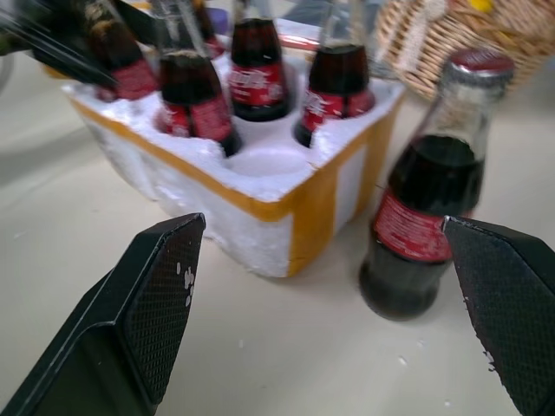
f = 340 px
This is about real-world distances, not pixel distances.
> How far is the spot at column 154, row 389 located from the spot at column 349, row 39?
23.3 cm.
> Could you check if the spot at column 454, row 33 is closer to the camera than 67 cm?
Yes.
> does the spot at column 154, row 389 exceed 3 cm in distance from the camera
Yes.
> Could you estimate how far the spot at column 246, row 255 is from the camera?
25.4 cm.
> Along the viewing direction, how far away is the spot at column 281, row 133?
29.1 cm.
